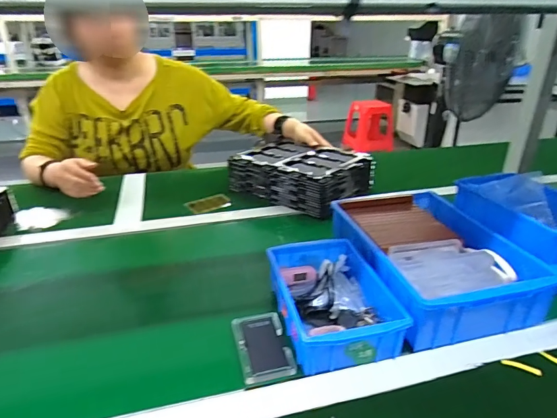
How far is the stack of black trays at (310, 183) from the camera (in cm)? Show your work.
Edges: (227, 167), (371, 189)
Real size ~ 35.6 cm
Apparent size = sqrt((371 - 227)**2 + (189 - 167)**2) = 146 px
Focal length ~ 390 px
Distance = focal length * real size / apparent size = 390 * 35.6 / 146 = 95.1 cm
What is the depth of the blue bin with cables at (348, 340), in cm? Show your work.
Edges: (325, 239), (352, 366)
Real size ~ 17.8 cm
Apparent size = sqrt((352 - 325)**2 + (366 - 239)**2) = 130 px
Distance = focal length * real size / apparent size = 390 * 17.8 / 130 = 53.4 cm
